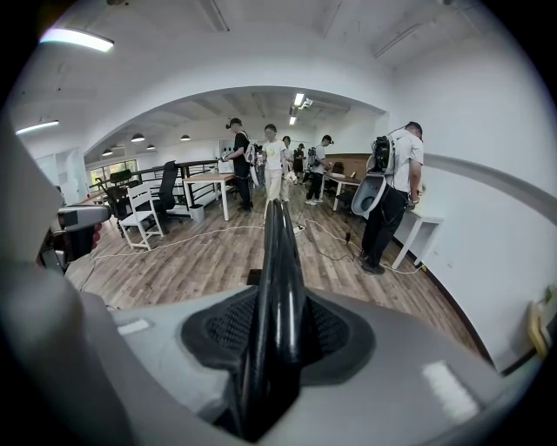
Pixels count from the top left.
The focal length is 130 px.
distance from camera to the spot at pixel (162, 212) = 1.86 m
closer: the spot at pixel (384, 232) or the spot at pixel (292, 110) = the spot at pixel (384, 232)
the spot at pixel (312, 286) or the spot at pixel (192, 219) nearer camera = the spot at pixel (312, 286)
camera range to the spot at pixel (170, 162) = 1.84 m
